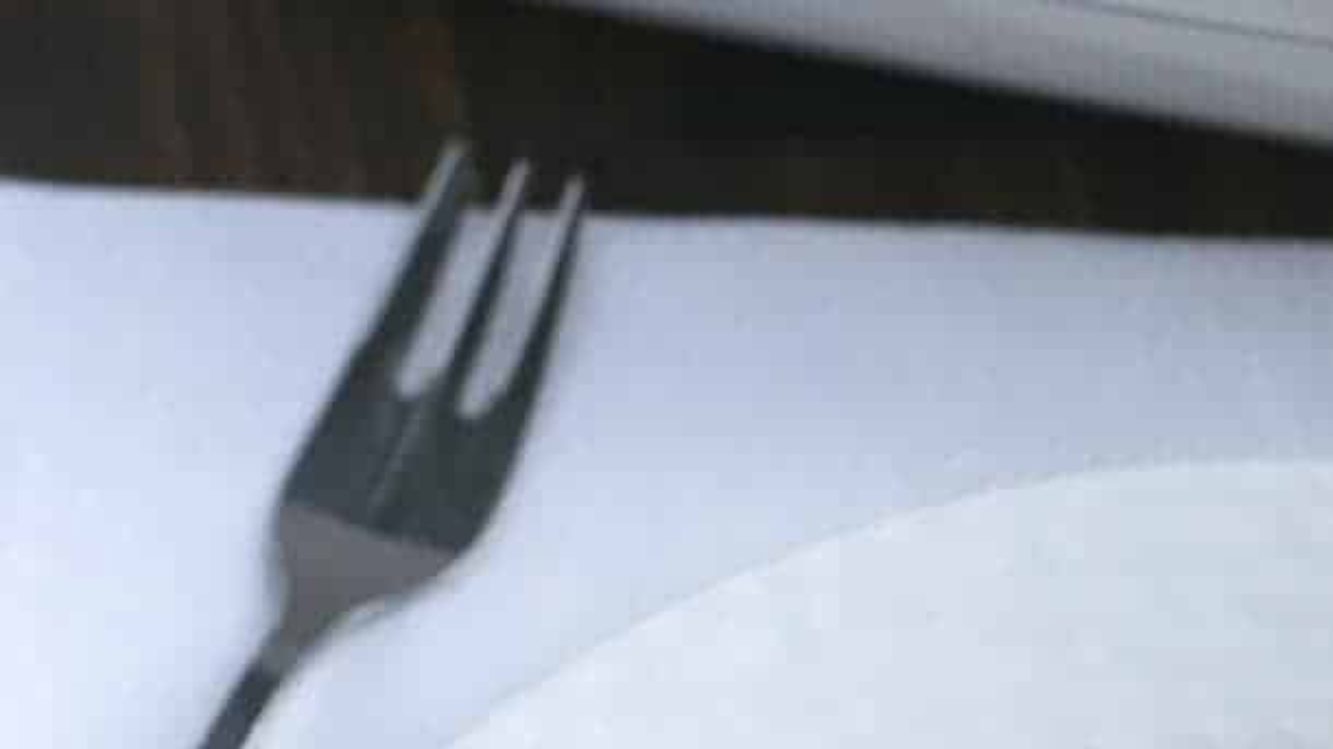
Input: Give me the width of the fork tine at [403, 295], please. Measure in centimeters. Leave out the unit.
Output: 0.4
